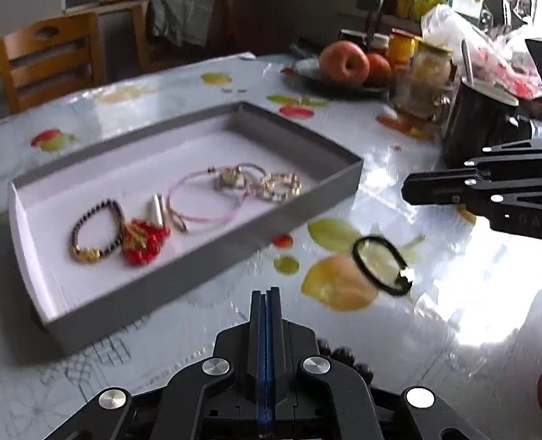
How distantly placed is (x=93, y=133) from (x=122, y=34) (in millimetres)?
972

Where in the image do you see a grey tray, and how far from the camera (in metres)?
(310, 197), 0.268 metres

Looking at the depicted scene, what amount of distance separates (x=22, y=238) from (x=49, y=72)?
1.10 m

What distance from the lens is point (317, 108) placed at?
0.51m

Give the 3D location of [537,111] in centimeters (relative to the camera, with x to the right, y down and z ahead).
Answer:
(53.4, -21.7, 48.0)

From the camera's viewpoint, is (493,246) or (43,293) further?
(493,246)

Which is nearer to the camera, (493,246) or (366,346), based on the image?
(366,346)

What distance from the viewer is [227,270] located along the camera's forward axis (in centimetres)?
24.0

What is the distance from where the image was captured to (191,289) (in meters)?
0.22

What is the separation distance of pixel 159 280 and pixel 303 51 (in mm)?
753

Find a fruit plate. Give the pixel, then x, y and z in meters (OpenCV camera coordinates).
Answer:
(348, 70), at (0.135, -0.260, 0.530)

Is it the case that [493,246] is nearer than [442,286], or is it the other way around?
[442,286]

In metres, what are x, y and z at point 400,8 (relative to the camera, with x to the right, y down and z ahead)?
(0.433, -0.701, 0.879)

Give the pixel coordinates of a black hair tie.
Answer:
(380,265)

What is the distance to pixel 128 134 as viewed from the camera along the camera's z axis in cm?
32.4

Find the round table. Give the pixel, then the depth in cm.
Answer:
[159,375], 17.2 cm

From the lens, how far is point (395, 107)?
48.8cm

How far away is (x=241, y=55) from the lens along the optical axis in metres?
0.73

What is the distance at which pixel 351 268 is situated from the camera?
0.816ft

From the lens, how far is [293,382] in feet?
0.26

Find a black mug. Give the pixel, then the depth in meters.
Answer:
[477, 122], 0.330 meters

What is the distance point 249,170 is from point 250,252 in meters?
0.12
